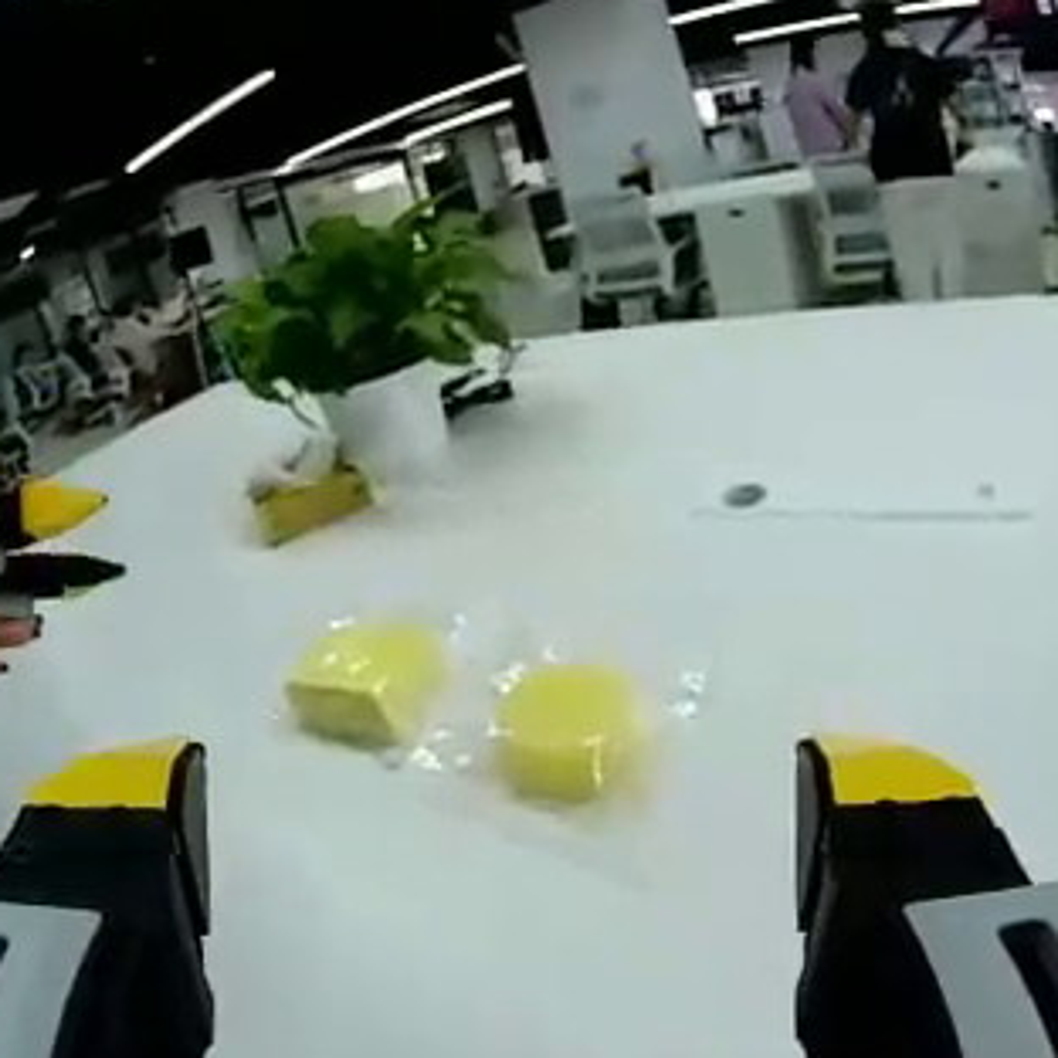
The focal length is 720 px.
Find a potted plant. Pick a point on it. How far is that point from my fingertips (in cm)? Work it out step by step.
Where the fingertips would meet: pixel (559, 727), depth ≈ 12.8 cm
Potted plant: pixel (340, 327), depth ≈ 72.4 cm
Ahead = object depth − fingertip depth = 72.4 − 12.8 = 59.6 cm
Right of the fingertips ≈ -17.5 cm
Down from the fingertips ≈ -16.7 cm
Total distance = √(ahead² + right² + down²) = √(59.6² + (-17.5)² + (-16.7)²) = 64.3 cm
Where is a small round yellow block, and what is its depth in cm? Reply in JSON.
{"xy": [574, 734], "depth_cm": 34.6}
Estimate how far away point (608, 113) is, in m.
5.079
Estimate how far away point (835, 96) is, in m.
4.060
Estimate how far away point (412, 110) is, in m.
5.198
